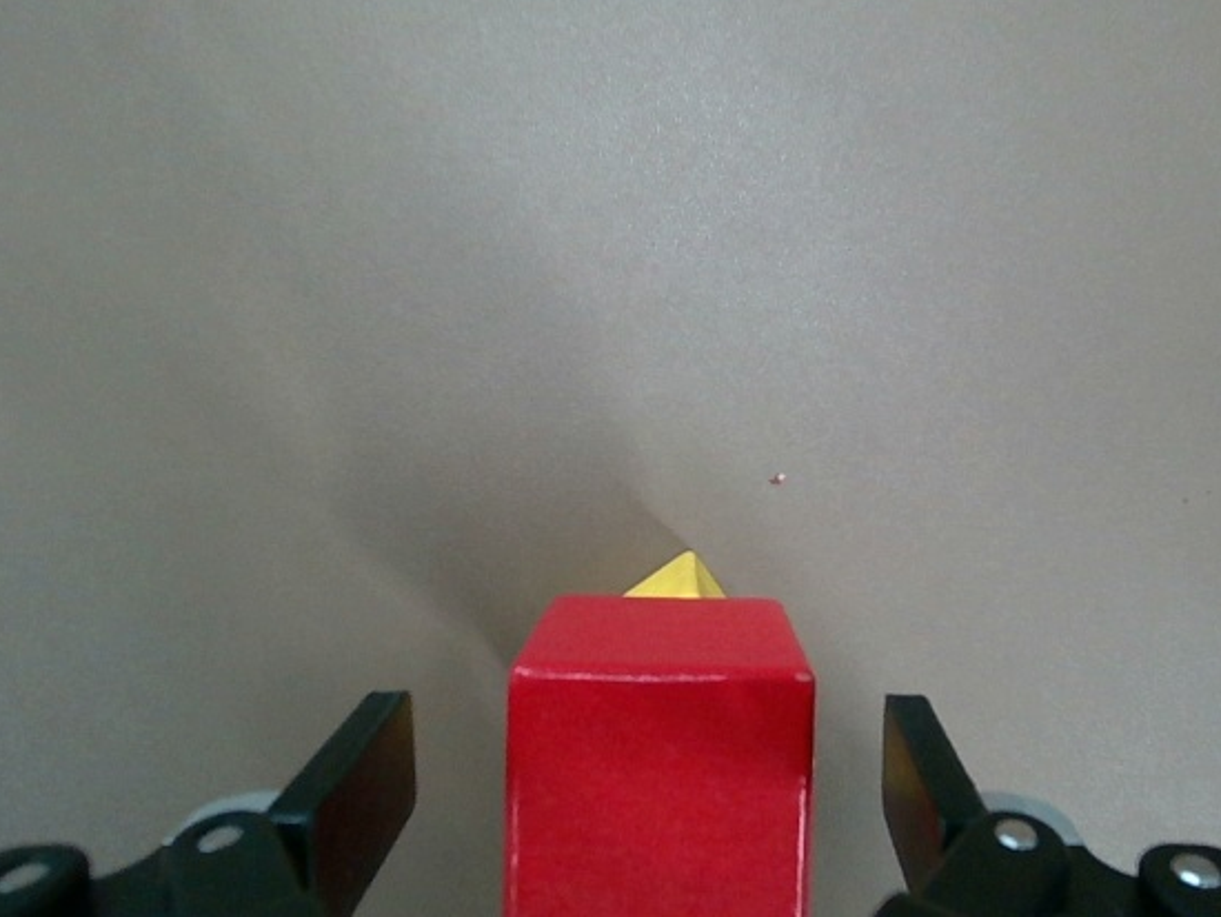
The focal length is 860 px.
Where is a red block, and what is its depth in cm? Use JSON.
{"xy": [660, 711], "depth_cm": 13.7}
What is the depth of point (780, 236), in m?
0.234
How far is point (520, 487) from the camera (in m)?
0.234
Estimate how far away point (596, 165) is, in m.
0.233
